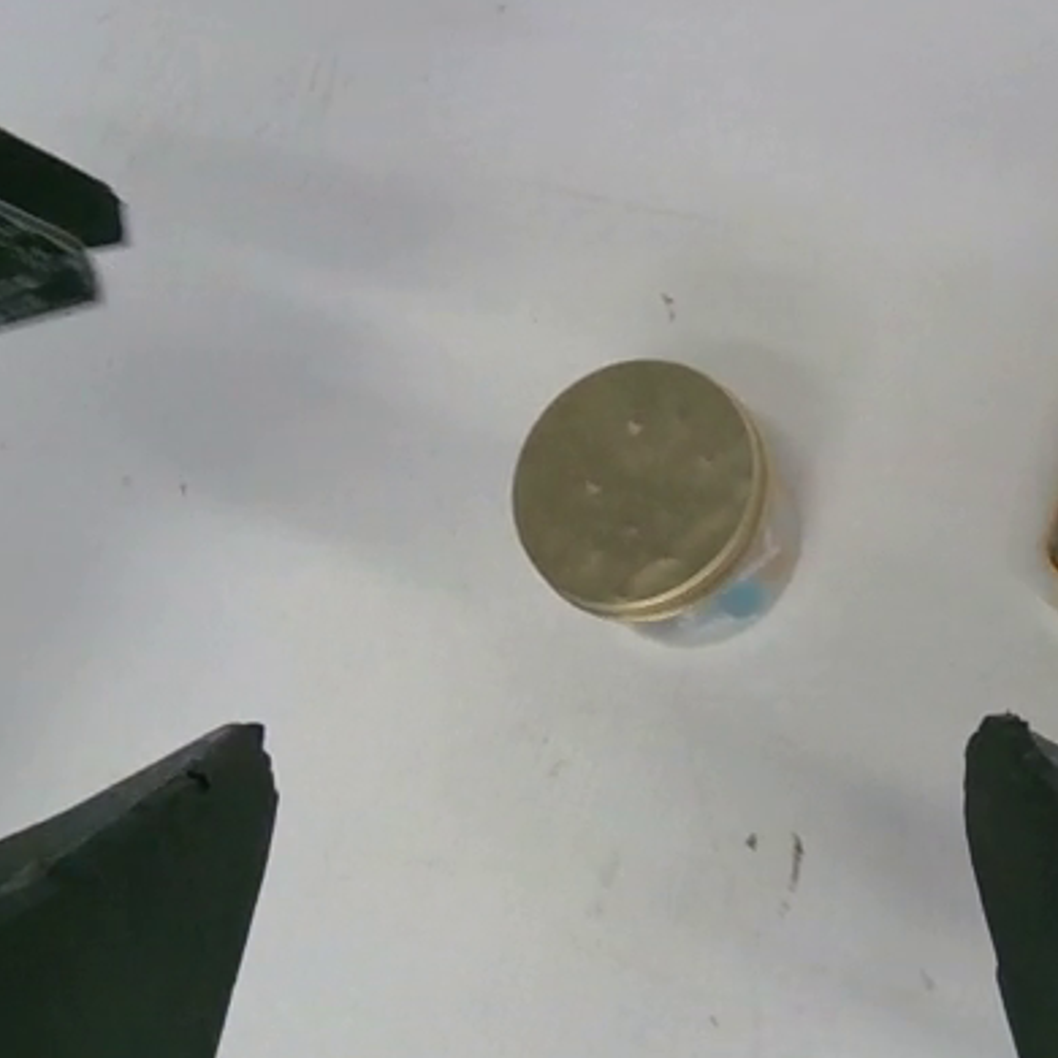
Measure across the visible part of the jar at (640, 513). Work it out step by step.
Actual size ~ 8.1 cm
Endpoints: (536, 566), (767, 451)
Apparent size = sqrt((767 - 536)**2 + (566 - 451)**2) = 258 px
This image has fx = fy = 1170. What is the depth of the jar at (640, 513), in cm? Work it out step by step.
Depth = focal length * actual size / apparent size = 1170 * 8.1 / 258 = 36.7 cm
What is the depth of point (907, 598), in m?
0.398
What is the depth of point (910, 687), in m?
0.391
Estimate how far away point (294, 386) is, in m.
0.517
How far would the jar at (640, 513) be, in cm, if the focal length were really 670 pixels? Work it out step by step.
Depth = focal length * actual size / apparent size = 670 * 8.1 / 258 = 21.0 cm
